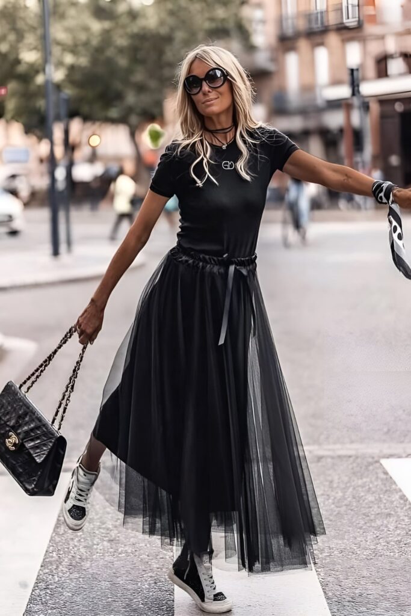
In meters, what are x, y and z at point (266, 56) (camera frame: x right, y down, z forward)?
(2.47, -10.12, 43.66)

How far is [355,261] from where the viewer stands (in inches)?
677

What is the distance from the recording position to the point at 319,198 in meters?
36.1

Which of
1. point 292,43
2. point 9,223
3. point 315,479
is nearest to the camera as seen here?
point 315,479

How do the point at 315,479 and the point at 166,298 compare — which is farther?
the point at 315,479

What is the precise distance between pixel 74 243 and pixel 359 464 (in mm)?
19034

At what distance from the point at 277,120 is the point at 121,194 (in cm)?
2369

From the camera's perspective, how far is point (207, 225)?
3.56m

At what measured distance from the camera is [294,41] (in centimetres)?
1591

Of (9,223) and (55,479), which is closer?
(55,479)

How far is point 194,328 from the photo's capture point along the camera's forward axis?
142 inches

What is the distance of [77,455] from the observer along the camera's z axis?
5.79 m

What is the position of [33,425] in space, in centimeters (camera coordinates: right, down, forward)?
(-60, 41, 380)

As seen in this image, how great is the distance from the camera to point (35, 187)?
183 ft

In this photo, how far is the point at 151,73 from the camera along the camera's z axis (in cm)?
4366

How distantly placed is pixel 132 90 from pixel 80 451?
39200 mm

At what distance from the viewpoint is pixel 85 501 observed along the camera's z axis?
3947 millimetres

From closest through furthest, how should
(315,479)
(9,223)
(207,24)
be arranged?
(315,479) → (9,223) → (207,24)

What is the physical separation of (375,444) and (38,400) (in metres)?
2.43

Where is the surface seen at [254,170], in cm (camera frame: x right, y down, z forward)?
(16, -45, 358)

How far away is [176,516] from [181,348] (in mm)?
559

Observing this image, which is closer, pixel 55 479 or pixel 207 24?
pixel 55 479

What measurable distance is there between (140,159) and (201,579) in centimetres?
4431
